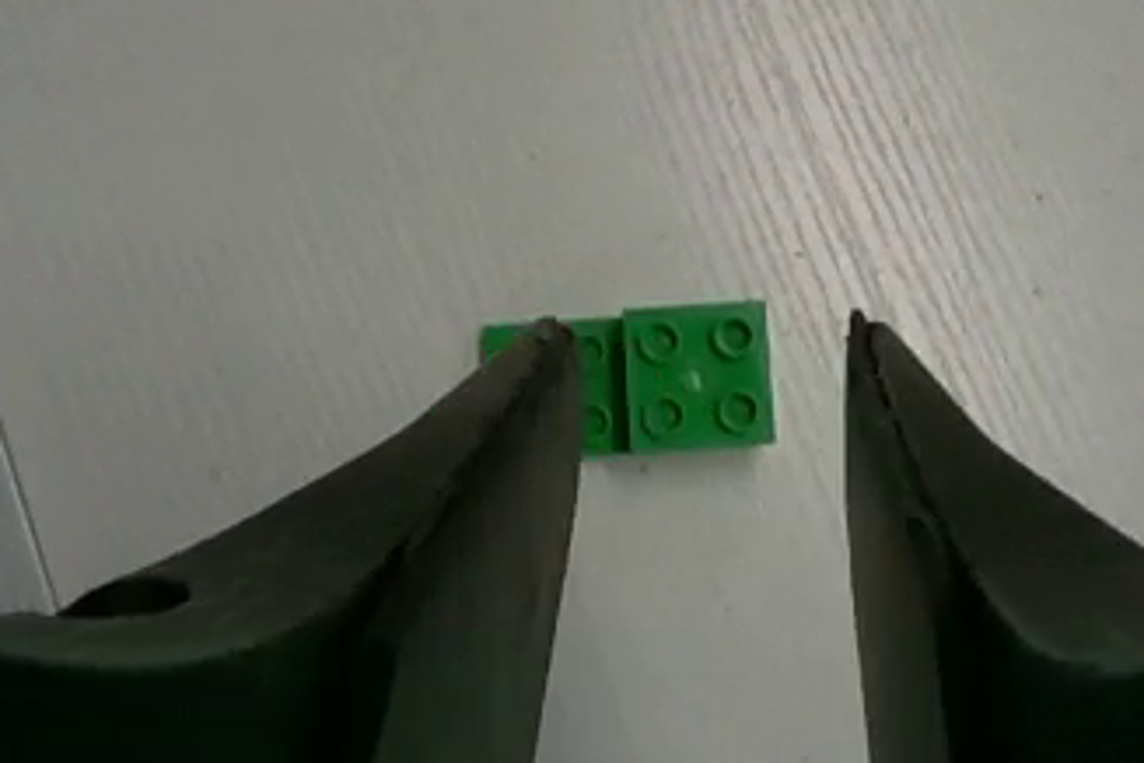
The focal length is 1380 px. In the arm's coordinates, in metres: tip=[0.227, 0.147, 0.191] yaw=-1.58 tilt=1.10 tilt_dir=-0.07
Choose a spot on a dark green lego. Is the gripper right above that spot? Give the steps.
Dark green lego: pixel (701, 376)
Spot straight below the gripper: (655, 422)
Error right in the image ~ 0.010 m
Error up in the image ~ 0.010 m
Image right, in the arm's axes = (cos(yaw), sin(yaw)) = (cos(-1.58), sin(-1.58)) = (-0.009, -1.000)
Image up, in the arm's axes = (-sin(yaw), cos(yaw)) = (1.000, -0.009)
Move = error right * image right + error up * image up = 0.010 * (-0.009, -1.000) + 0.010 * (1.000, -0.009) = (0.010, -0.010) m
Target = tip + move = (0.227, 0.147) + (0.010, -0.010) = (0.237, 0.137) m
Length of the move = sqrt(0.010**2 + (-0.010)**2) = 0.014 m
Lined up (within 0.02 m)? 0.014 < 0.02, so yes
